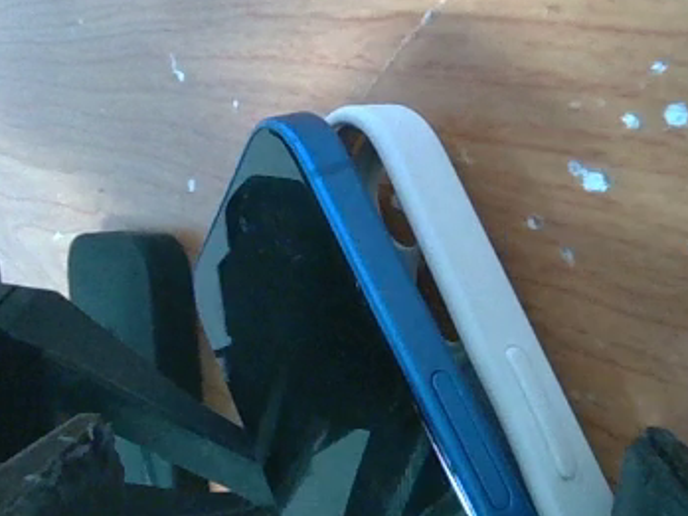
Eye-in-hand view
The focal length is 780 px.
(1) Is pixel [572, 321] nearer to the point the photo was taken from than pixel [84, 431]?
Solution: no
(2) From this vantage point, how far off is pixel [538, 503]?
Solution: 10.1 cm
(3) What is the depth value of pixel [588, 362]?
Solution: 11.1 cm
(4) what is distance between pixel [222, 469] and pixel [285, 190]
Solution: 7.0 cm
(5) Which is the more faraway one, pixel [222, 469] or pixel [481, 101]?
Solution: pixel [222, 469]
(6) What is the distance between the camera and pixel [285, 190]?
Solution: 12.3 cm
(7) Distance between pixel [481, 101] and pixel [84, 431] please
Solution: 7.4 cm
